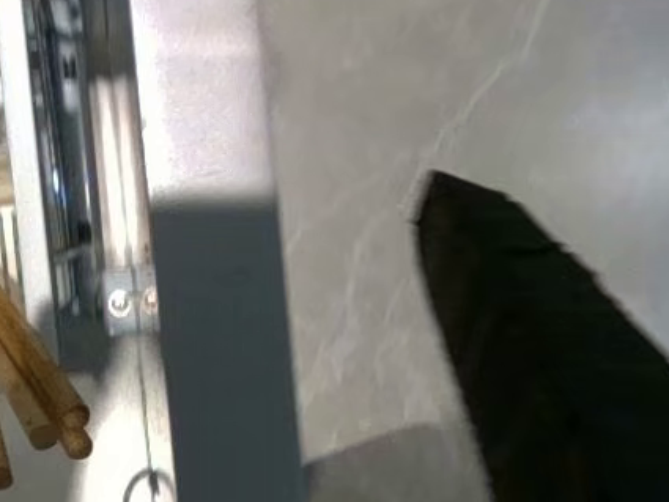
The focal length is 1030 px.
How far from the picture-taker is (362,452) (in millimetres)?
871

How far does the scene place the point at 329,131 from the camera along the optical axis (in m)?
0.856

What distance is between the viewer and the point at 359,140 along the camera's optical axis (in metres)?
0.861

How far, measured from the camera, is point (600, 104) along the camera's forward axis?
90.5 cm

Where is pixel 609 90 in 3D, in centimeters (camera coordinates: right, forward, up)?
(20.8, 90.6, 12.8)

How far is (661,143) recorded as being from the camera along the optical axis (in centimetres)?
91.8

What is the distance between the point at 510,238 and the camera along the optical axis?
0.424 ft

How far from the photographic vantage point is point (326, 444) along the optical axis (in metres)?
0.872

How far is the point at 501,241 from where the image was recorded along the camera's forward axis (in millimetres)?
128

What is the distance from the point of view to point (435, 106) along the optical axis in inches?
34.40
